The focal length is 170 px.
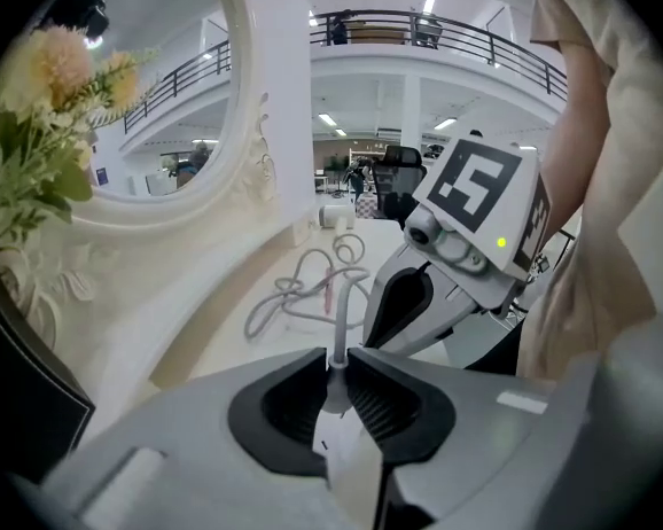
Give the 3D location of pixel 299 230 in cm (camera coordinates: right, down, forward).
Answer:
(-8.6, -9.5, 46.2)

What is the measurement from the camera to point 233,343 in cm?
21.8

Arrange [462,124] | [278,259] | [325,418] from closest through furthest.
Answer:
[462,124]
[325,418]
[278,259]

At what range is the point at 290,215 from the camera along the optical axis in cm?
43.0

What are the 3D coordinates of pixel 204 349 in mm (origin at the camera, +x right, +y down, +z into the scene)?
(-182, 121, 204)

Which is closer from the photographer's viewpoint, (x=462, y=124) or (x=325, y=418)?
(x=462, y=124)

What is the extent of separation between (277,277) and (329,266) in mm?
113

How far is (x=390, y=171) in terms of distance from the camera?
4.466 feet

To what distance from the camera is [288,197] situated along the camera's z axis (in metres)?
0.626

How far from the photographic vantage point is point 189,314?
0.154 metres

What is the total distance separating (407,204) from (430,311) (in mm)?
1641

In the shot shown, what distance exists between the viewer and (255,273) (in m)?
0.366

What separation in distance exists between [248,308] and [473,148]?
34.5cm

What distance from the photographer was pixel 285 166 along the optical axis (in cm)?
57.5

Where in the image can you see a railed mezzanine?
(452, 25)

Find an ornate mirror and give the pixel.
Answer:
(155,101)

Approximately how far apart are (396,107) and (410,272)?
180.42 inches

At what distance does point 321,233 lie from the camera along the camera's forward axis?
54.7 centimetres

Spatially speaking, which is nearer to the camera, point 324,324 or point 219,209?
point 324,324
